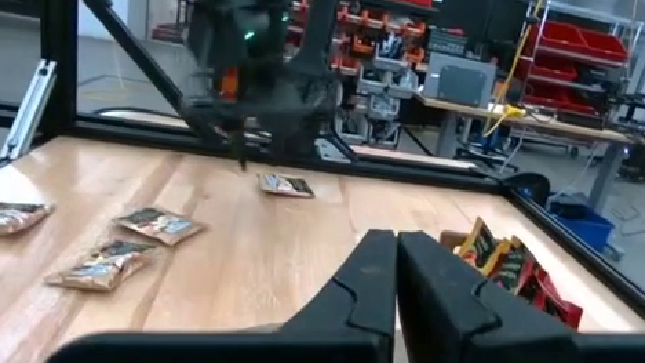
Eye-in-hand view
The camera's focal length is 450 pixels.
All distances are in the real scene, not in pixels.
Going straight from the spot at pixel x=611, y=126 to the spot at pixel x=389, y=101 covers 65 inches.
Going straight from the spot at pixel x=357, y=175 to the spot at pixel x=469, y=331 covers 27 inches.
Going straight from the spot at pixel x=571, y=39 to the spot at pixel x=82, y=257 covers 154 inches.
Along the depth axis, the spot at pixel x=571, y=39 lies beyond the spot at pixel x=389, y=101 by 45 inches.
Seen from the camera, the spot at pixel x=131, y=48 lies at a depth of 26 inches.
